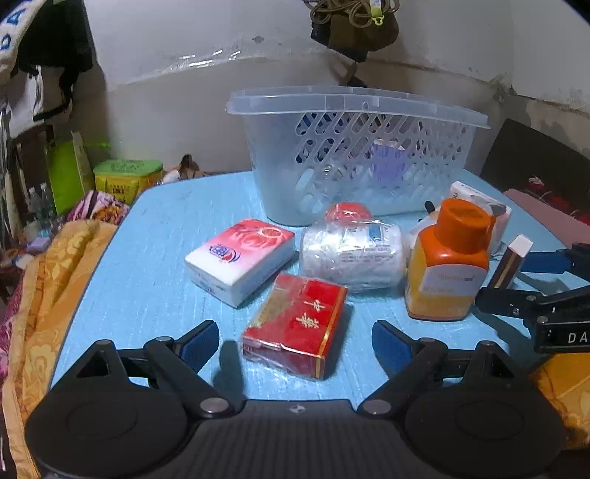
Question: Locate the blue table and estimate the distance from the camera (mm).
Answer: column 148, row 276, 208 millimetres

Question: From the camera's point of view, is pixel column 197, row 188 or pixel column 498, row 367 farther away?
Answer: Pixel column 197, row 188.

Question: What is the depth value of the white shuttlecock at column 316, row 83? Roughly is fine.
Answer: I can't spot any white shuttlecock.

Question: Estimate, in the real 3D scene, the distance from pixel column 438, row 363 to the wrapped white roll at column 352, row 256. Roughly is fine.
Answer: 96 millimetres.

